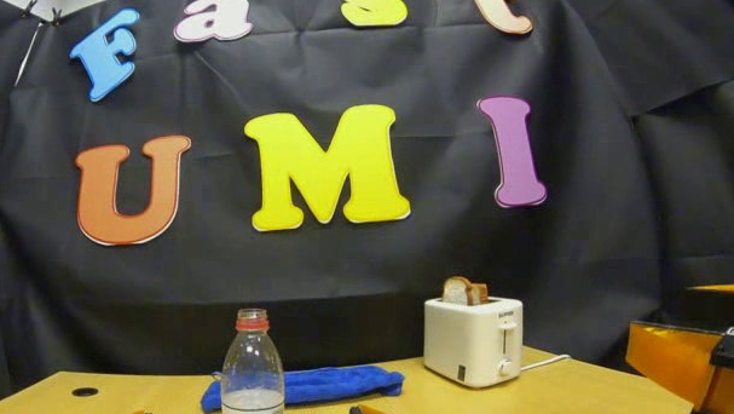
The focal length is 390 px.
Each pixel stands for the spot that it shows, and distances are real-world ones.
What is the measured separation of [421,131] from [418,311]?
45.5cm

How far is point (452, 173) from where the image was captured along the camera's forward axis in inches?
34.29

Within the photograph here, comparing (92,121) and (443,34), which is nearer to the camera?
(92,121)

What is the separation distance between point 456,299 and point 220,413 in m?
0.469

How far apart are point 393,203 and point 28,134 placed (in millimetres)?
959

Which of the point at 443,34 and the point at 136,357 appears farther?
the point at 443,34

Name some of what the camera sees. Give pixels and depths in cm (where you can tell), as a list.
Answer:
- white toaster [474,340]: 57.4 cm
- blue cloth [302,384]: 56.8 cm
- water bottle [253,403]

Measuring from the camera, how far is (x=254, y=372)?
0.277 m

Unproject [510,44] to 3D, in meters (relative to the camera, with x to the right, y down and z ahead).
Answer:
(0.442, -0.527, 0.969)

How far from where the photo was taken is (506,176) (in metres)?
0.893

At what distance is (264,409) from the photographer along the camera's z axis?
0.269 m

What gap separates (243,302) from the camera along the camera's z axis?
702 millimetres

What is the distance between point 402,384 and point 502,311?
20.9cm

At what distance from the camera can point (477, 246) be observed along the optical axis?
0.846 metres

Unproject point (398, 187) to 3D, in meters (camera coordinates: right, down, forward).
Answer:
(0.070, -0.050, 0.842)

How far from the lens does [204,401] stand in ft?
1.547

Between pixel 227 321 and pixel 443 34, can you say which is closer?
pixel 227 321

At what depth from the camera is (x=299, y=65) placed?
0.877 meters
